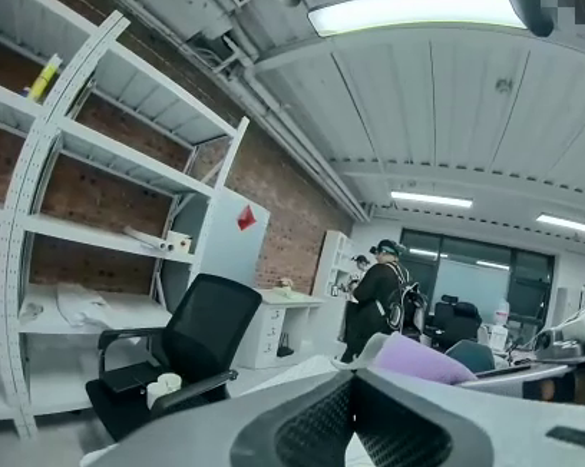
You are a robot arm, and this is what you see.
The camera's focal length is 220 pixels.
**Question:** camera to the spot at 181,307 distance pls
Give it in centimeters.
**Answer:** 110.2 cm

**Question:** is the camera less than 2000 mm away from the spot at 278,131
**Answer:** No

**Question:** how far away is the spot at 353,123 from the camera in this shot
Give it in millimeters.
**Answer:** 2505 mm

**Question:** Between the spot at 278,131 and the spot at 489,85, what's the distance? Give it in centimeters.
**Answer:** 209.6 cm

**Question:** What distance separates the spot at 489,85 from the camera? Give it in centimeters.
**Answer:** 118.4 cm

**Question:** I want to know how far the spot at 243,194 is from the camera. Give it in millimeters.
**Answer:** 2495 mm

